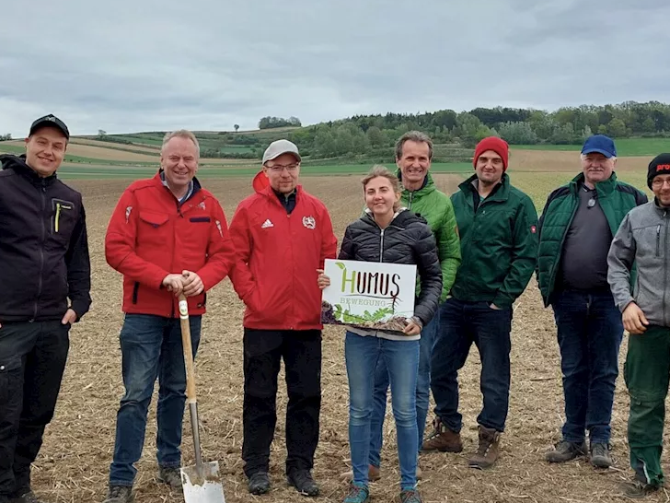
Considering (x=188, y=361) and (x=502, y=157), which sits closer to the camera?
(x=188, y=361)

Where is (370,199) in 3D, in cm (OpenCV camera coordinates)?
(23, -35, 500)

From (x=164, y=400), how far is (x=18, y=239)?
157 centimetres

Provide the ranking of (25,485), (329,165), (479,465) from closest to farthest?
(25,485), (479,465), (329,165)

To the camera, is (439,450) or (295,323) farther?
(439,450)

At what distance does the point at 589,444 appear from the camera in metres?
6.29

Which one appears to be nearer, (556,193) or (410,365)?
(410,365)

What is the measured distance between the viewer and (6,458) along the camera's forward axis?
176 inches

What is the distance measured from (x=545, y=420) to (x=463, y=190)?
243cm

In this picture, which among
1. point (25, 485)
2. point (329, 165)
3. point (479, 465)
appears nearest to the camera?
point (25, 485)

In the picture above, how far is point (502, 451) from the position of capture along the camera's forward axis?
246 inches

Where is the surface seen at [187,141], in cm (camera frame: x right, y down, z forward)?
(-101, -75, 502)

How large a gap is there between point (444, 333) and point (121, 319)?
20.4ft

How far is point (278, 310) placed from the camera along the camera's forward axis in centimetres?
511

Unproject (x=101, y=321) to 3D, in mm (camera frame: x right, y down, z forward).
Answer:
(-3399, 1025, 10629)

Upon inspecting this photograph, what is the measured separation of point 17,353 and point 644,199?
4813 millimetres

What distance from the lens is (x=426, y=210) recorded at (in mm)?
5503

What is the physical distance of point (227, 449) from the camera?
6.09 meters

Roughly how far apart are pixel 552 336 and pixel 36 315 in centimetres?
760

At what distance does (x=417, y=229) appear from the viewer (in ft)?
16.7

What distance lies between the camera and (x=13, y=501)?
4743mm

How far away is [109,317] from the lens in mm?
10973

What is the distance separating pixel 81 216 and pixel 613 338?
4148 millimetres
